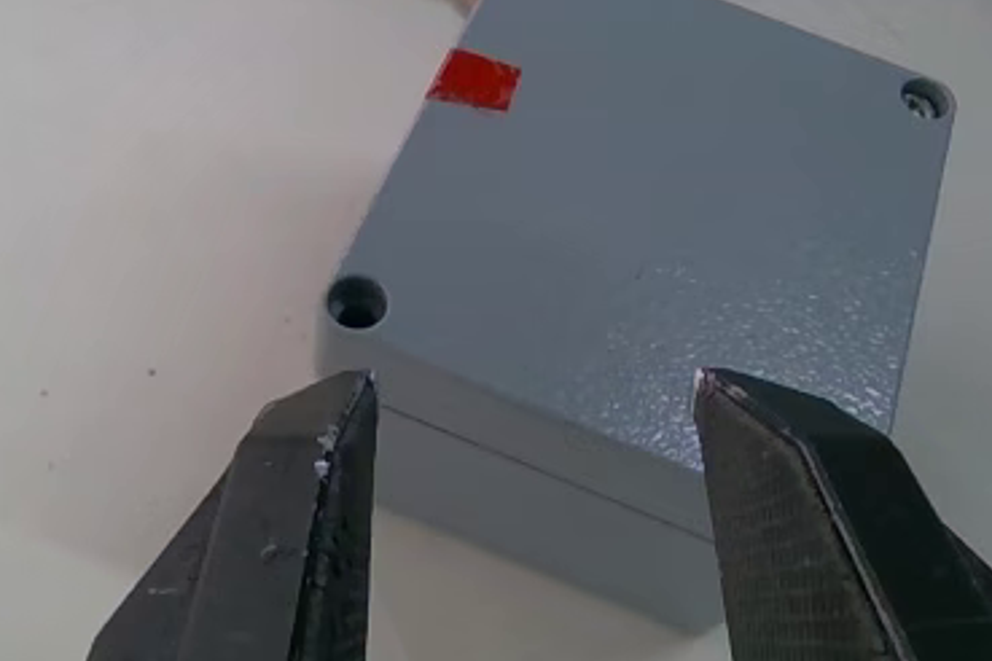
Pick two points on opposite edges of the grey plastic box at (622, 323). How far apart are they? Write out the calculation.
Physical span ~ 8.7 cm
Edge pixels: (525, 561), (749, 13)
Apparent span = sqrt((749 - 525)**2 + (561 - 13)**2) = 592 px
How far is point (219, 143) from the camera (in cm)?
19.0
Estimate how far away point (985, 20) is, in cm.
22.8
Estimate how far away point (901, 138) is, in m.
0.150
